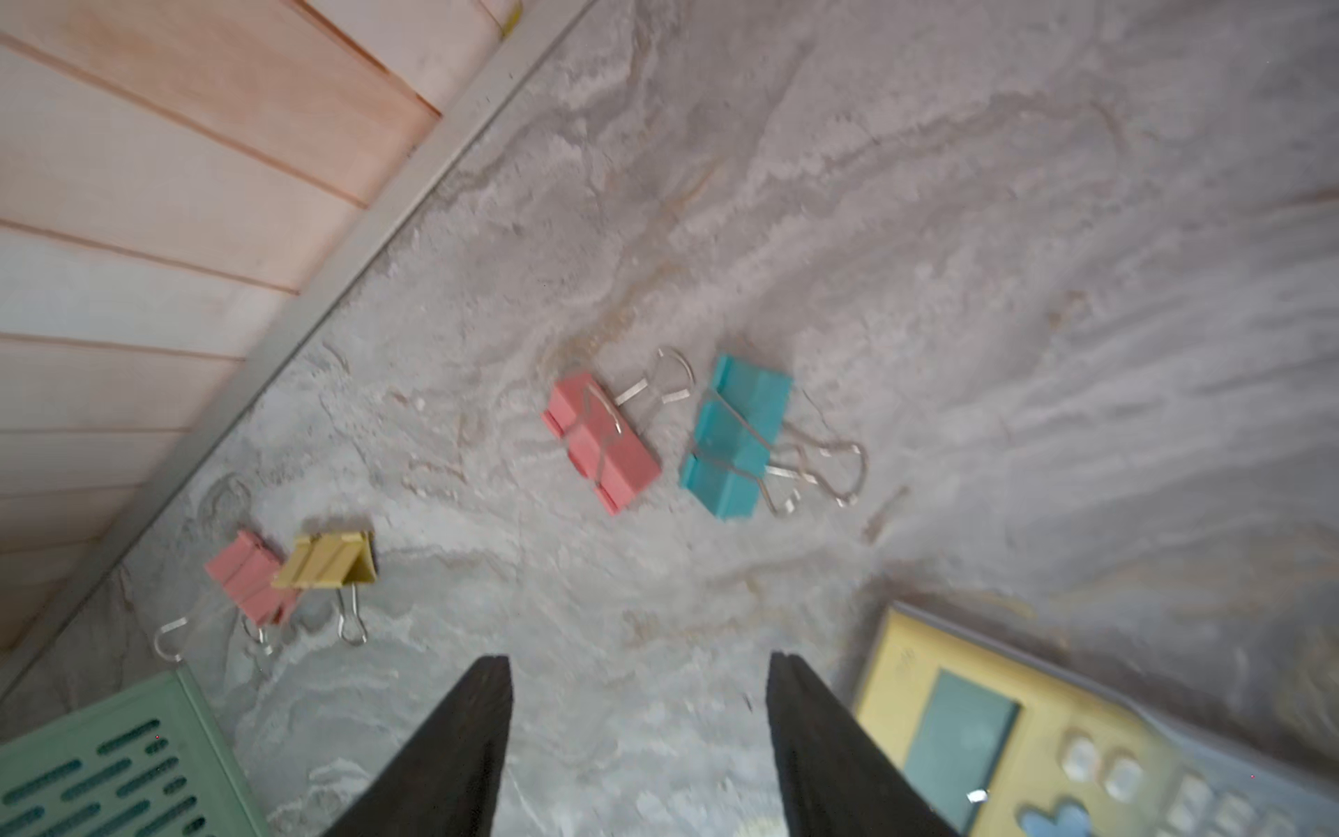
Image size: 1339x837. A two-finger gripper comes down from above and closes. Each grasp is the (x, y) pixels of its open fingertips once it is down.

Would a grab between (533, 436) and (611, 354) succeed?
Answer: Yes

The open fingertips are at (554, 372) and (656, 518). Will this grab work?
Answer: Yes

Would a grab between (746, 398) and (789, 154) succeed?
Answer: No

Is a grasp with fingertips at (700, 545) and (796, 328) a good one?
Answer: Yes

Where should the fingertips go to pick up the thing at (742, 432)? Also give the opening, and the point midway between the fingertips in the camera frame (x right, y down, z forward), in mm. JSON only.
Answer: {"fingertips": [[707, 545], [769, 322]], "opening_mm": 82, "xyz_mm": [35, 9, 175]}

